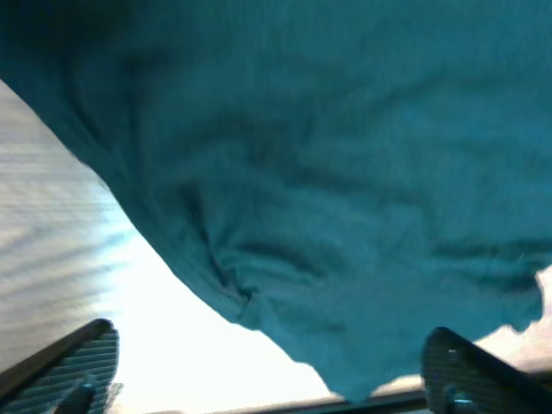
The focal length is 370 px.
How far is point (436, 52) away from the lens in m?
0.148

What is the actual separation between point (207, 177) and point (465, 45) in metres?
0.118

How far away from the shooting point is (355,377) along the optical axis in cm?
28.7

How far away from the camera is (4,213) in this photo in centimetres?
15.6

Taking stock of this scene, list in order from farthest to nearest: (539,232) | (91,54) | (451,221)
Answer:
(539,232) → (451,221) → (91,54)

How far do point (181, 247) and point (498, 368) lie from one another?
5.55 inches

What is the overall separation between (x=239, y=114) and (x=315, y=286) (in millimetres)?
115

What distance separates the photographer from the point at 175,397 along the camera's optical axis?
10.61 inches

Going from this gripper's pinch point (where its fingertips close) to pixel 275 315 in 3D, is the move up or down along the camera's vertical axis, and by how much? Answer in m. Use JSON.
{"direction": "down", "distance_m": 0.032}

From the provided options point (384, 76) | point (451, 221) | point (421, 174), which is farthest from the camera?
point (451, 221)

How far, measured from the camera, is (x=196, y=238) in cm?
17.8

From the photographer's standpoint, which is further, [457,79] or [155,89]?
[457,79]

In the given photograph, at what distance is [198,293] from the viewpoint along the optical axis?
200mm

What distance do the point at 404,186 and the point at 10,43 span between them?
16.9cm

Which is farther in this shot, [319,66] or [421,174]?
[421,174]

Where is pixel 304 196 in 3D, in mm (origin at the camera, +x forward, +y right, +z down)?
(178, 13, -5)

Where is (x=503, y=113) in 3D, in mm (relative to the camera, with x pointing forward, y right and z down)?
(171, 104, -43)

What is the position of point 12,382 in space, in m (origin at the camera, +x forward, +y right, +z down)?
(0.061, -0.044, 0.029)

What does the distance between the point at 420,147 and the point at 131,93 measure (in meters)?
0.126

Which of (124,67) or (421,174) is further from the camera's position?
(421,174)

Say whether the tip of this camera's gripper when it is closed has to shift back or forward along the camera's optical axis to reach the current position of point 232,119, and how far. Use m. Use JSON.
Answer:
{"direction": "forward", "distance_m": 0.053}

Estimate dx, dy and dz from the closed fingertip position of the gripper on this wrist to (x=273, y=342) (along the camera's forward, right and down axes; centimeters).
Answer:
(15.4, 0.0, 5.6)

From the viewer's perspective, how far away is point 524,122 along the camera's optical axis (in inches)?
6.95

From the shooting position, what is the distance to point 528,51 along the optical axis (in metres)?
0.155

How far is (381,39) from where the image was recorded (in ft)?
0.461

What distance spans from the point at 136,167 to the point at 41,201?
0.146 feet

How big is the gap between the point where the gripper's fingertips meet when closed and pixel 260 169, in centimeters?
8.6
